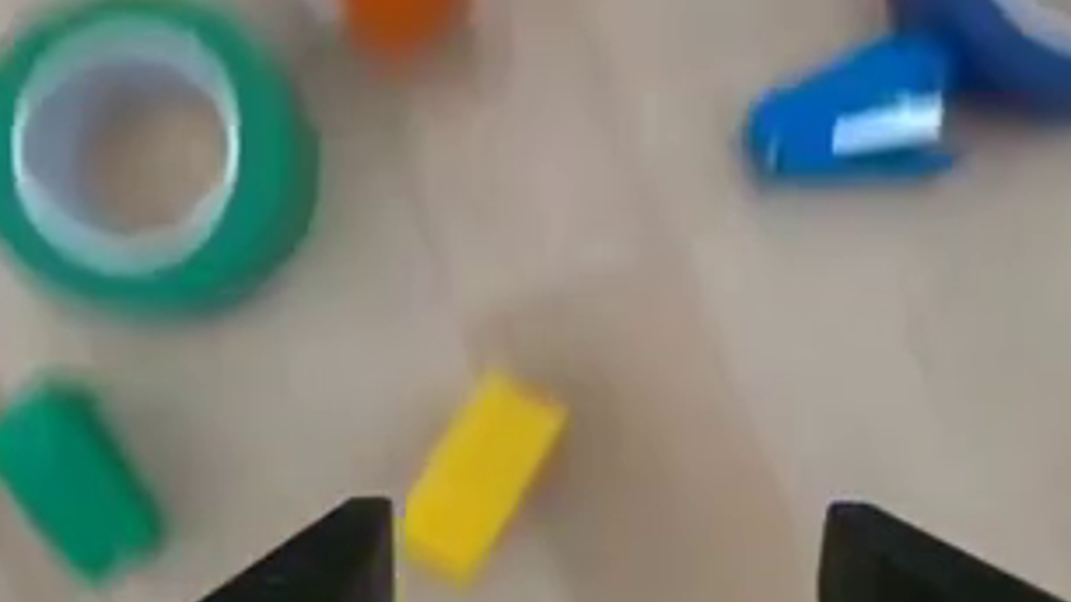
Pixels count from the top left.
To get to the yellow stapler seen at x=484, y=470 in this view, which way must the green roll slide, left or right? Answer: right
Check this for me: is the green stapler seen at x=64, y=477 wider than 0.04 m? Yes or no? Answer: No.
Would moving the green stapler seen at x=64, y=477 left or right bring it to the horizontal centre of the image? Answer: right
